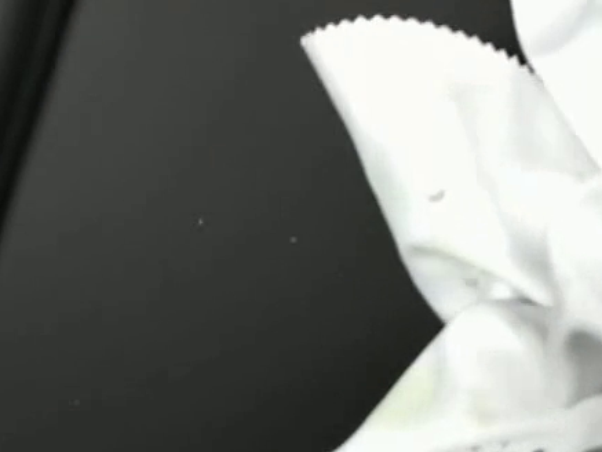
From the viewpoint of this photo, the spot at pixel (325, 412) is twenty-five centimetres away.
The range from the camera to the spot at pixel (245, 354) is twenty-five centimetres.
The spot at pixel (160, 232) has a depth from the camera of twenty-five centimetres.
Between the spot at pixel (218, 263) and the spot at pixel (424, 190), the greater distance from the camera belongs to the spot at pixel (218, 263).
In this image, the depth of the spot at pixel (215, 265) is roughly twenty-five centimetres.
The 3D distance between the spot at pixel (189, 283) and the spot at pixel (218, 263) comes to one centimetre.
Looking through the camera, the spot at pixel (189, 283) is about twenty-five centimetres away.
